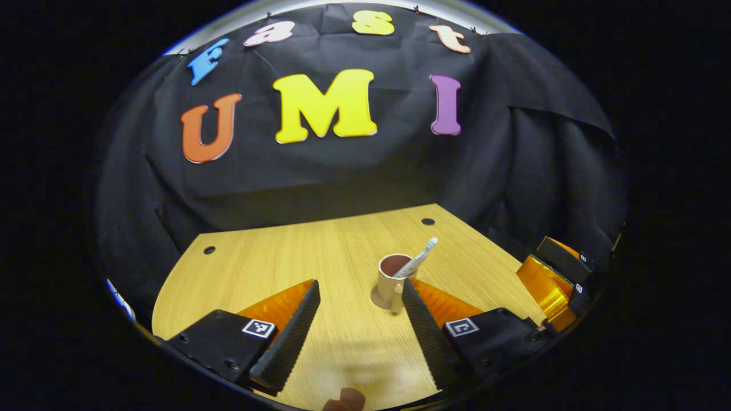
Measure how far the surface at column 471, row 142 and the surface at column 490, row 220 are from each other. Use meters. I'd say 0.428 meters.
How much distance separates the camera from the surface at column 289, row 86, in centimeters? Close to 38.3 centimeters.
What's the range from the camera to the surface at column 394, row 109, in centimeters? The surface at column 394, row 109 sits about 47.1 centimeters away.
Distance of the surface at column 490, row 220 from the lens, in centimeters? 72.0 centimeters or so.
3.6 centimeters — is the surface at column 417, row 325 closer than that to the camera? No.
